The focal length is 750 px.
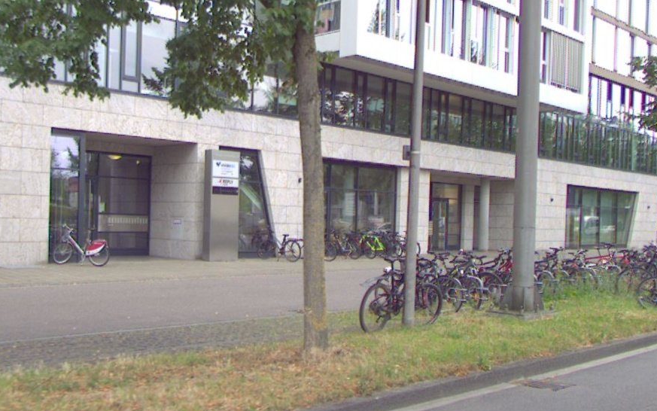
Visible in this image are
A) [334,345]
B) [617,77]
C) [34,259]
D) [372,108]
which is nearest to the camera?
[334,345]

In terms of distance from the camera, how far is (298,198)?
27.0 m

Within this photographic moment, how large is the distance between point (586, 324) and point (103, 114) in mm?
14538

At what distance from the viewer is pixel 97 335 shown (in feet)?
31.2

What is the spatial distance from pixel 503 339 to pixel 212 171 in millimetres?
14970

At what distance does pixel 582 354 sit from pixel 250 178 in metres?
17.1

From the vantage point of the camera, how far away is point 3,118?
60.5 ft

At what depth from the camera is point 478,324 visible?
10.7 meters

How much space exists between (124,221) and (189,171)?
9.21ft

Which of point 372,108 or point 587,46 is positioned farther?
point 587,46

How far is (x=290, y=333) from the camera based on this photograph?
973 cm

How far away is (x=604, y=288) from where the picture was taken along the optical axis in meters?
17.1

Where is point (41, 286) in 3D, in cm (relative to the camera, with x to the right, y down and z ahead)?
(-585, 159, 1455)

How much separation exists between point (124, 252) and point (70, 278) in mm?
8232

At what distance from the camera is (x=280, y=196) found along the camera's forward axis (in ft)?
86.4

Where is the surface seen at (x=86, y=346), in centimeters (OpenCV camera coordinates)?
(-291, 164, 865)

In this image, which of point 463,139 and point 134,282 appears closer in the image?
point 134,282

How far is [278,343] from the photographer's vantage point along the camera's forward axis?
8907 millimetres

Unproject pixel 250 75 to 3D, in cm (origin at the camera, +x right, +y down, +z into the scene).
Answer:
(-107, -170, 1016)

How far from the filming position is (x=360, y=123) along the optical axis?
29.9 meters

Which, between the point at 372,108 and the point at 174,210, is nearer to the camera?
the point at 174,210

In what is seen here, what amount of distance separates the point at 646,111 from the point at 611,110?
81.1 feet

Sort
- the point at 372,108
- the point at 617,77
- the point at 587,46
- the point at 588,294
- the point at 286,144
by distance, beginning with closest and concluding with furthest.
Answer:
the point at 588,294
the point at 286,144
the point at 372,108
the point at 587,46
the point at 617,77
